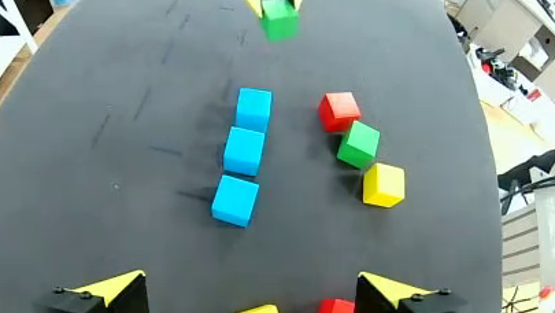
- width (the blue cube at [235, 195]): 30 mm
